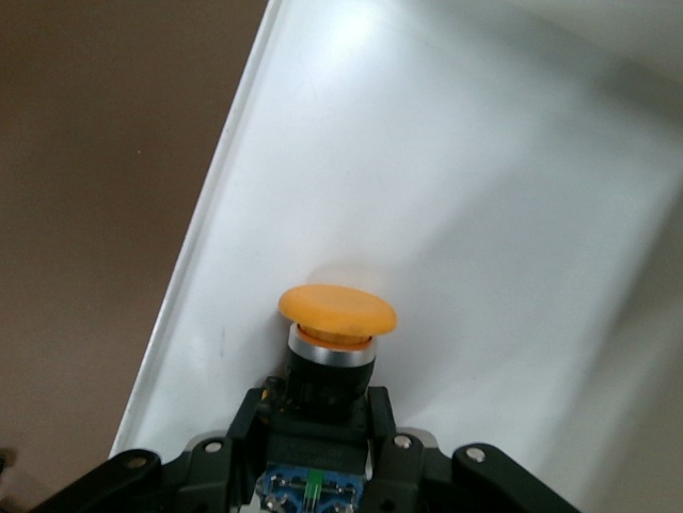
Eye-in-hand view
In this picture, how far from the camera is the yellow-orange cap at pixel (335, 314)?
About 12.2 centimetres.

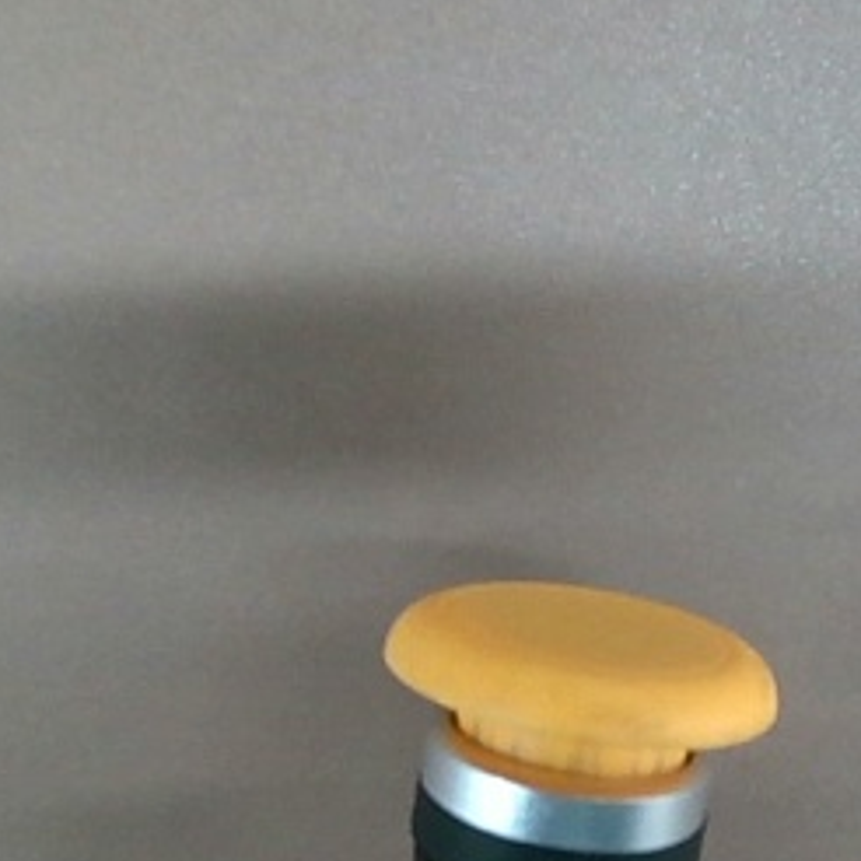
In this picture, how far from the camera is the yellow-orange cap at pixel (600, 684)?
About 12.8 centimetres.

